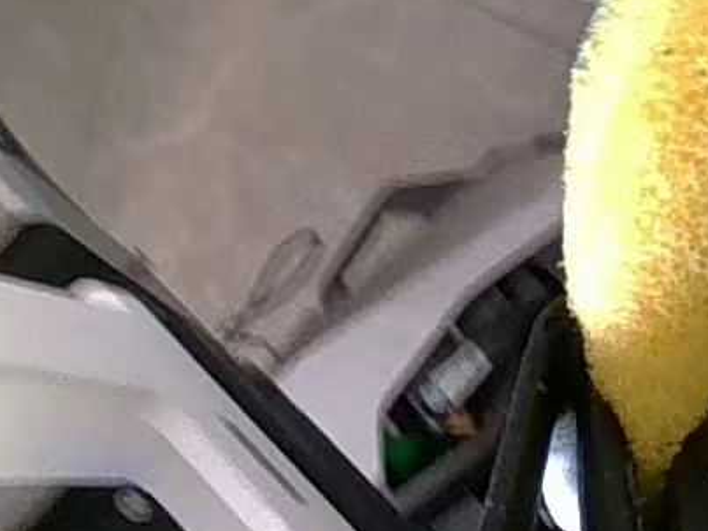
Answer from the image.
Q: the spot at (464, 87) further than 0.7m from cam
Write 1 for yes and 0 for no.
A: 1
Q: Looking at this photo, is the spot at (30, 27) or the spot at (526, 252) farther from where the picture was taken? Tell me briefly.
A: The spot at (30, 27).
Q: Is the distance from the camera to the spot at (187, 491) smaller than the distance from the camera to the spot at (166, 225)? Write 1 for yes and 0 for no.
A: 1
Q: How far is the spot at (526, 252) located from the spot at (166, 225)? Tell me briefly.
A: Best guess: 0.77m.
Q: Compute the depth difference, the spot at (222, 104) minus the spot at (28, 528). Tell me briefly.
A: About 1.18m.
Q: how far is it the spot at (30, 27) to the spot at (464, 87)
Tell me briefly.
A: The distance is about 0.78m.
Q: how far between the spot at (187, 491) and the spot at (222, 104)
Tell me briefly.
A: Roughly 1.28m in a straight line.
